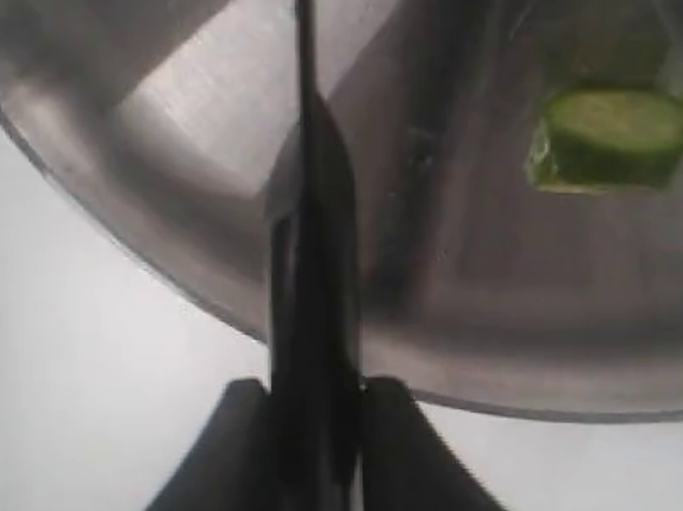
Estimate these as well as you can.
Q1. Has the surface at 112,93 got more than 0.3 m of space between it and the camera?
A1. no

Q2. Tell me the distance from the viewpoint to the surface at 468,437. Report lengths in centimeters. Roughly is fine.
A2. 23 cm

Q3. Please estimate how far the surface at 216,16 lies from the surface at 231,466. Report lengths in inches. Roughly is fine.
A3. 5 in

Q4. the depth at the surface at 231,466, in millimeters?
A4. 94 mm

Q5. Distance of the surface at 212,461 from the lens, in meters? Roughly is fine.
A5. 0.10 m

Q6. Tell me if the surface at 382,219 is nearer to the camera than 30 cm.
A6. yes

